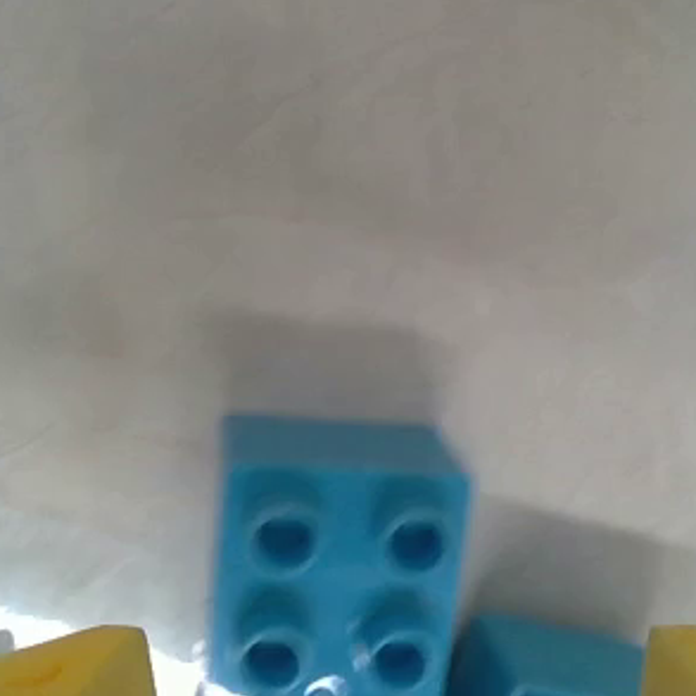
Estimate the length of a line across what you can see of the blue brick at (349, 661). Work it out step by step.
True size ≈ 3.0 cm
Opposite edges: (208, 649), (444, 670)
Apparent size = √((444 − 208)² + (670 − 649)²) = 237 px
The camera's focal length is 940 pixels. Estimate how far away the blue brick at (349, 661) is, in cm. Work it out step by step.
Depth = focal length × true size / apparent size = 940 × 3.0 / 237 = 11.9 cm
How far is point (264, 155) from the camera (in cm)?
12.4
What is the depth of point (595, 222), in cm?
13.4
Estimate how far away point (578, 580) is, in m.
0.146
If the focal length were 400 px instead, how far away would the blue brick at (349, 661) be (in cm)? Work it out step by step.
Depth = focal length × true size / apparent size = 400 × 3.0 / 237 = 5.1 cm
